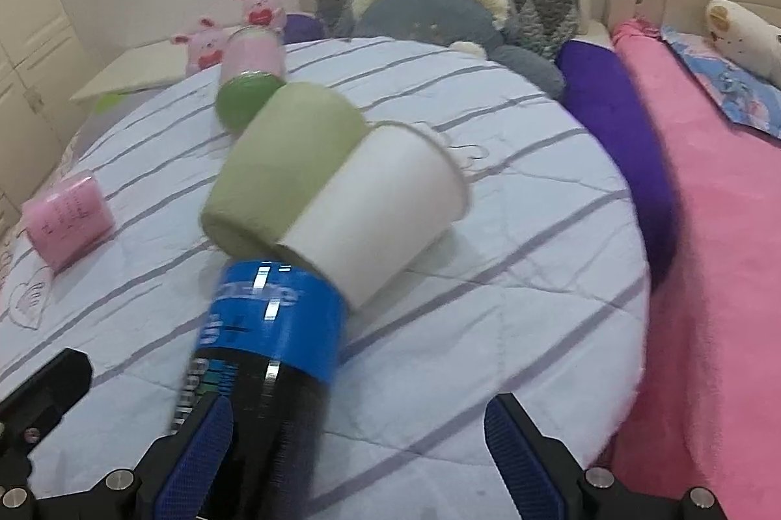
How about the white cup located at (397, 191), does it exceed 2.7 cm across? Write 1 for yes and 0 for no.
1
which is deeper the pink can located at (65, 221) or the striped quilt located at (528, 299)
The pink can.
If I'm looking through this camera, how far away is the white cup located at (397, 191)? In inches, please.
7.2 in.
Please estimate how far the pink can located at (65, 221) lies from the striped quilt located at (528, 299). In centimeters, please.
32.2 cm.
